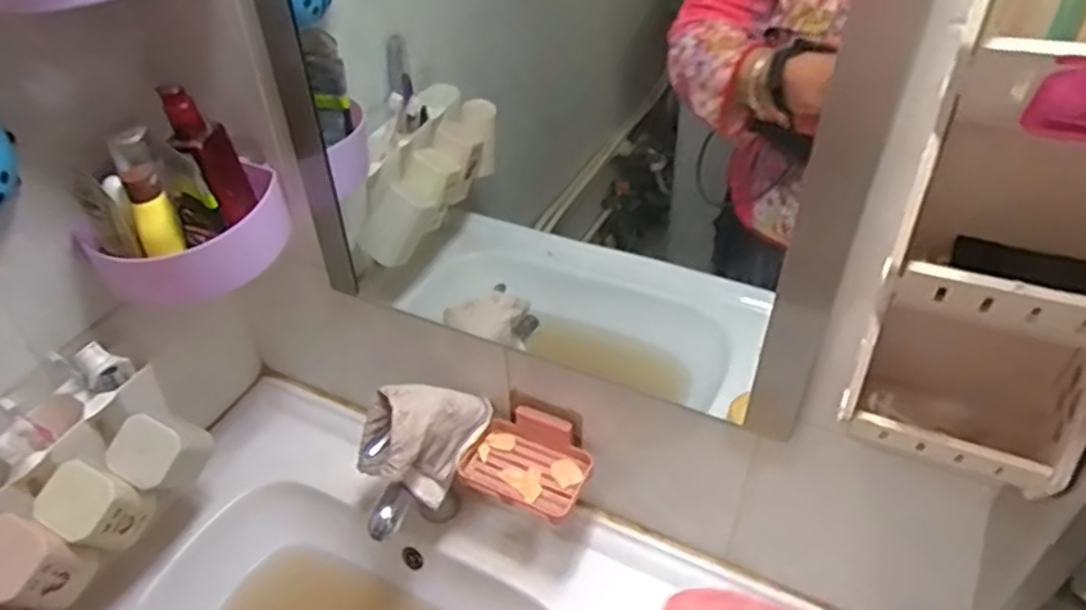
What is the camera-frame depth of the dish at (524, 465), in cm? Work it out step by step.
Opposite edges: (462, 454), (578, 501)
True size across the view ≈ 13.2 cm
Size in the image = √((578 − 462)² + (501 − 454)²) = 125 px
Focal length ≈ 750 px
Depth = focal length × true size / size in the image = 750 × 13.2 / 125 = 79.2 cm
